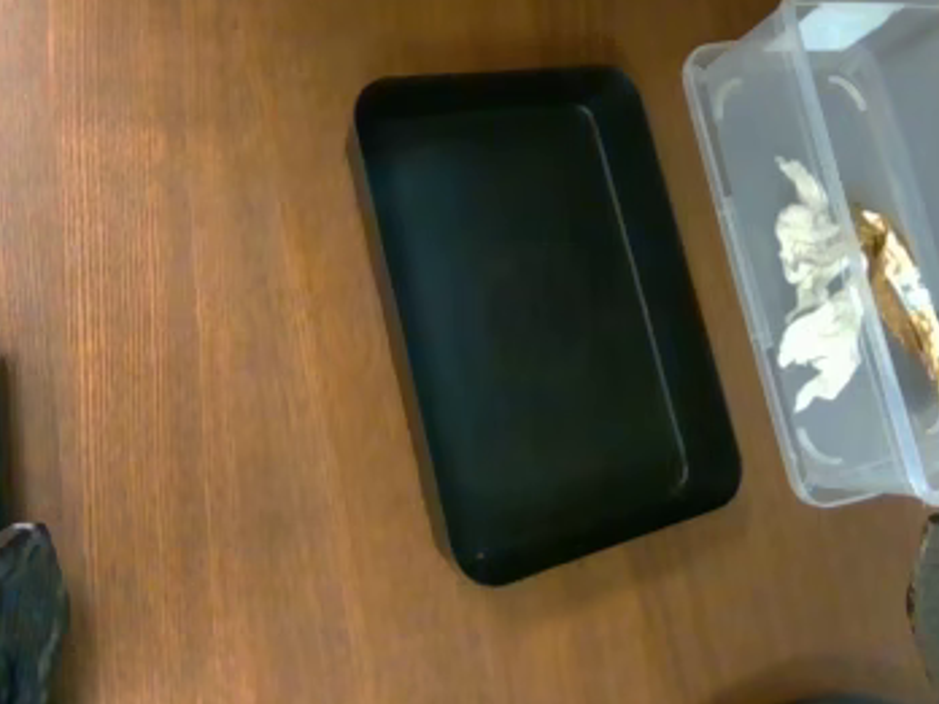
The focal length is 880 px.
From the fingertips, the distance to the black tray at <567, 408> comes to 419 millimeters.
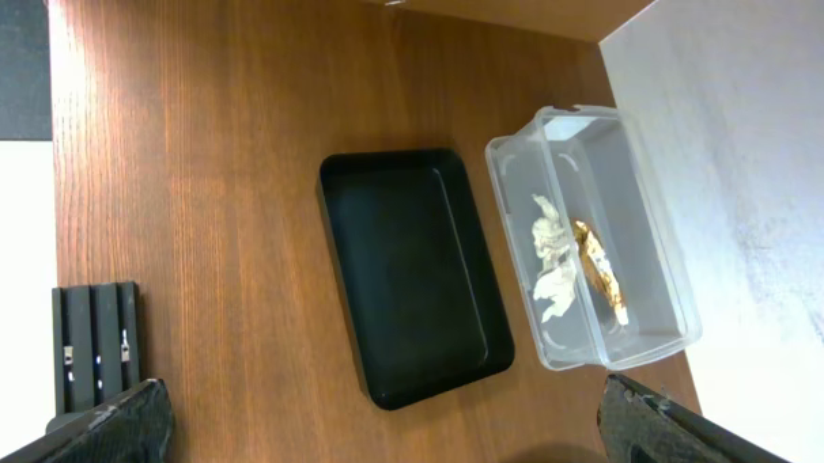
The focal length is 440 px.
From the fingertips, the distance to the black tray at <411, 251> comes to 428 millimeters.
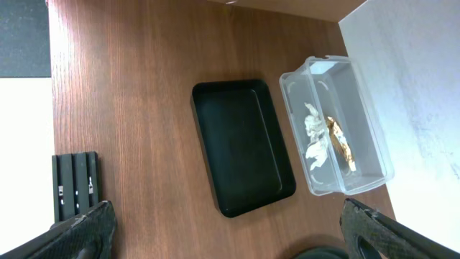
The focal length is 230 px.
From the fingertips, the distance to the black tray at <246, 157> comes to 422 millimeters.
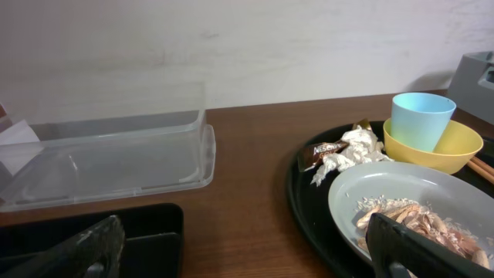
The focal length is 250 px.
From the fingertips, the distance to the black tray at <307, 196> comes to 259 millimeters.
